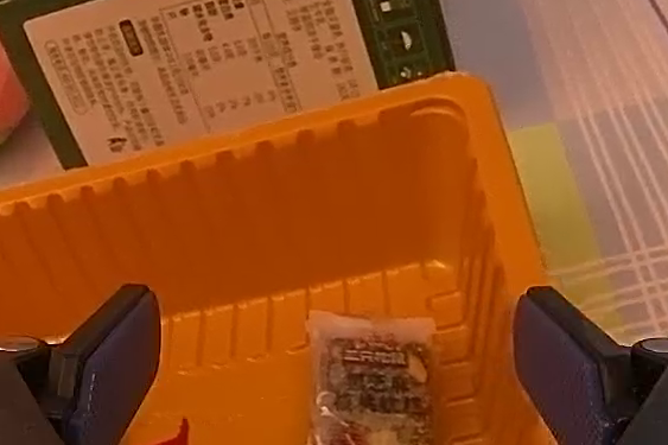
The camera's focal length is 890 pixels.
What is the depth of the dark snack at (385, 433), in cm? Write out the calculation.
True size ≈ 3.8 cm
Opposite edges: (308, 429), (434, 437)
Size in pixels = sqrt((434 - 308)^2 + (437 - 429)^2) = 126 px
Distance = focal length * true size / size in pixels = 890 * 3.8 / 126 = 26.8 cm
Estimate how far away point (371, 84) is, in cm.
40.5
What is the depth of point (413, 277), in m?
0.336
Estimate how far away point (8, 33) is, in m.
0.401
